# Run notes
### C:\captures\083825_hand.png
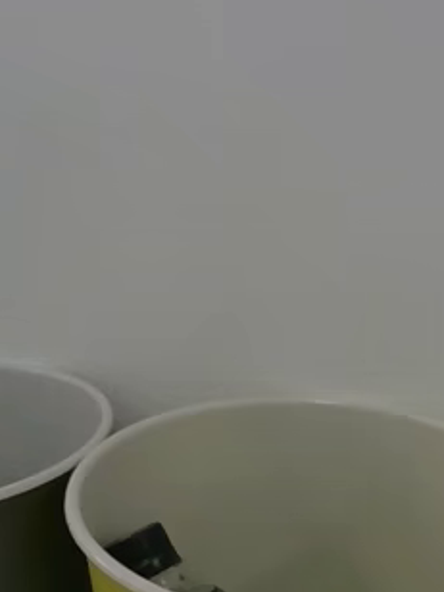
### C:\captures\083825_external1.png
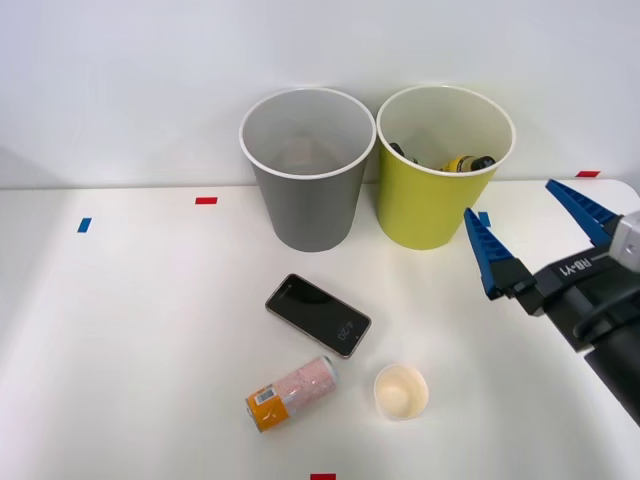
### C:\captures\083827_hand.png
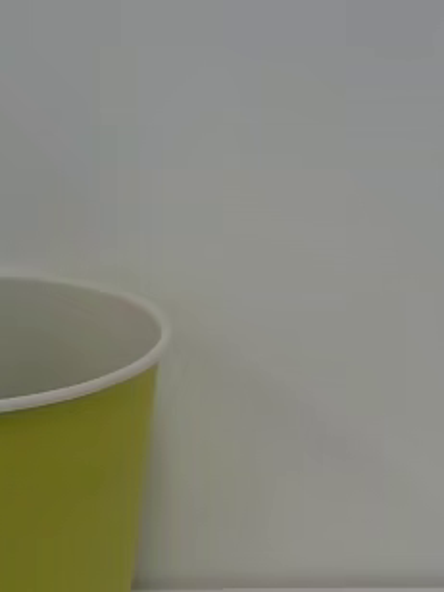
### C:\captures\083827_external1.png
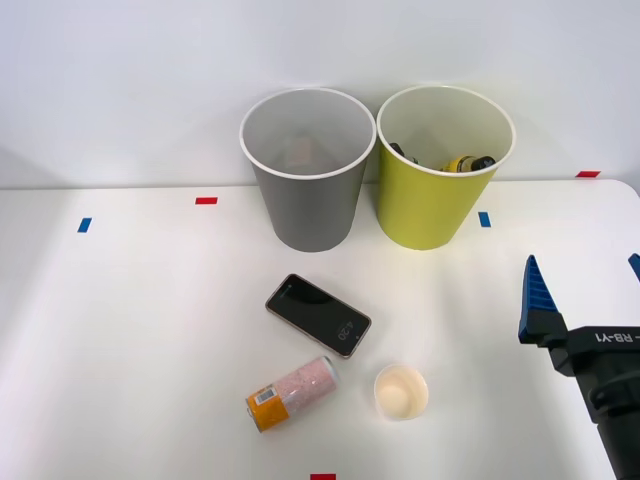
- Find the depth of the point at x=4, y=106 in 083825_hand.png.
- Roughly 43.8 centimetres
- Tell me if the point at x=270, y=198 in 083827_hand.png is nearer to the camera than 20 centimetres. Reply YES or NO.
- NO
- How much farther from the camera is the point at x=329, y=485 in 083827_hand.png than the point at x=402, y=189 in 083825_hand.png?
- 14.5 centimetres
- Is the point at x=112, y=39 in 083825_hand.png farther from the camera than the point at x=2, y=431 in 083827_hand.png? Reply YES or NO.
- YES
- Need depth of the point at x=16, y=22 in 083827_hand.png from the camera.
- Roughly 41.9 centimetres
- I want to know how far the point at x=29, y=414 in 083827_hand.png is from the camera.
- Roughly 28.4 centimetres
